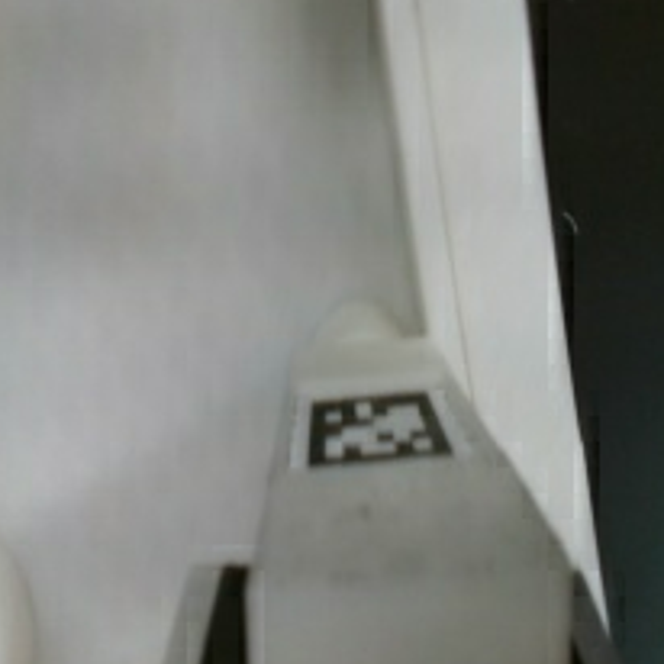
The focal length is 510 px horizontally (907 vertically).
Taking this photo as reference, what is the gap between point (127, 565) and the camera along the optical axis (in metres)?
0.148

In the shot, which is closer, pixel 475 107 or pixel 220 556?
pixel 475 107

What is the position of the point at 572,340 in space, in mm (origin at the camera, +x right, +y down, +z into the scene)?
(64, 1, 135)

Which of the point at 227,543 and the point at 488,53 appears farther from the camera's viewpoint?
the point at 227,543

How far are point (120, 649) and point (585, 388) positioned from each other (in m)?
0.138

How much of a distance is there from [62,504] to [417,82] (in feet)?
0.386

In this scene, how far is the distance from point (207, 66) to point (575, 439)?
102 mm

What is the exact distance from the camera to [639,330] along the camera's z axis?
134mm

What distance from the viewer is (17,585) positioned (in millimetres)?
150

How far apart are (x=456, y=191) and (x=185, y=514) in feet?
0.298

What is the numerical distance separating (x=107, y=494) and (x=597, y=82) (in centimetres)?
14.6

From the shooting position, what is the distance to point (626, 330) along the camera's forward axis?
0.134 metres

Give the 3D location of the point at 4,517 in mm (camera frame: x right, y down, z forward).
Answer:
(-94, 30, 149)

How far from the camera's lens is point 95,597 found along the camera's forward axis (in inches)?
5.90

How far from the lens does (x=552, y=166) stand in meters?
0.130

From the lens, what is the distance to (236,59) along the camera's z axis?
0.132 metres

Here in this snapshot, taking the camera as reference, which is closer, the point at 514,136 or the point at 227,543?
the point at 514,136

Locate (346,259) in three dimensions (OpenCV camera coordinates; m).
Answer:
(0.004, -0.011, 0.136)

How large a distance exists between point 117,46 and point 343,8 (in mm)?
58

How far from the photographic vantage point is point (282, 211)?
5.33 inches

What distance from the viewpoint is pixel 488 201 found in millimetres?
106
